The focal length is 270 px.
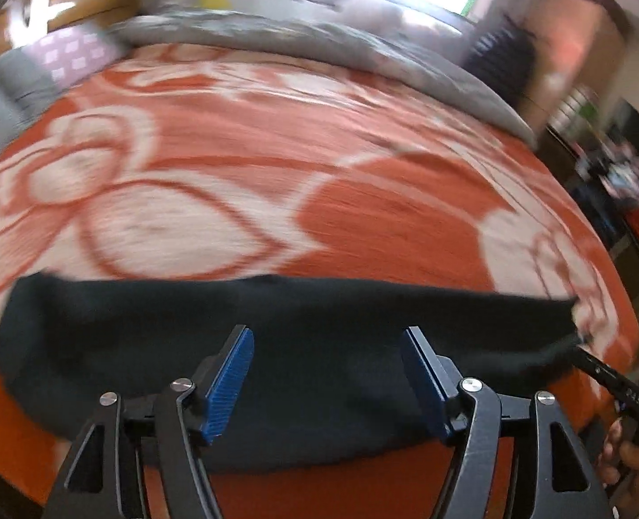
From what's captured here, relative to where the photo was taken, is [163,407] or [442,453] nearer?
[163,407]

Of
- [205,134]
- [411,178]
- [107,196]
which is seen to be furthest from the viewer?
[411,178]

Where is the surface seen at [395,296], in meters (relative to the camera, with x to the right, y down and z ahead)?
(0.068, 0.034, 0.240)

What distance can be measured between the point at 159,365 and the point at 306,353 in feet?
0.375

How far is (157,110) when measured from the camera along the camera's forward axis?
0.417 m

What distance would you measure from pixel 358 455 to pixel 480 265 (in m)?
0.307

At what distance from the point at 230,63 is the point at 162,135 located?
1.570ft

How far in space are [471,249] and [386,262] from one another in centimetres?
16.0

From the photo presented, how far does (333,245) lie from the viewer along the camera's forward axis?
314mm

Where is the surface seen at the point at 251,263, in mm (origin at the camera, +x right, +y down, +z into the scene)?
(-70, 4, 277)

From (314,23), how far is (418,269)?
1001 millimetres

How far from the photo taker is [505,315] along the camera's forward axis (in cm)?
25.8

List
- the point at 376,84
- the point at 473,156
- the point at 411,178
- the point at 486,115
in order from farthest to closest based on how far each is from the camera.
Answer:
the point at 486,115, the point at 376,84, the point at 473,156, the point at 411,178

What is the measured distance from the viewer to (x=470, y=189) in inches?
19.00

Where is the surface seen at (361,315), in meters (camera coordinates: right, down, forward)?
(0.036, 0.048, 0.227)

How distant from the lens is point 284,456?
158 mm

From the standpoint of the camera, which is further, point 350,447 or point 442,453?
point 442,453

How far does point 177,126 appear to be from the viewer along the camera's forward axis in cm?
39.4

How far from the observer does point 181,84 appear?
50.4 cm

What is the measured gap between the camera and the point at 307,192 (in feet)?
1.177

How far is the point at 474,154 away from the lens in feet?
2.031

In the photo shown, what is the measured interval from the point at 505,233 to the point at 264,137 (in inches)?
18.20
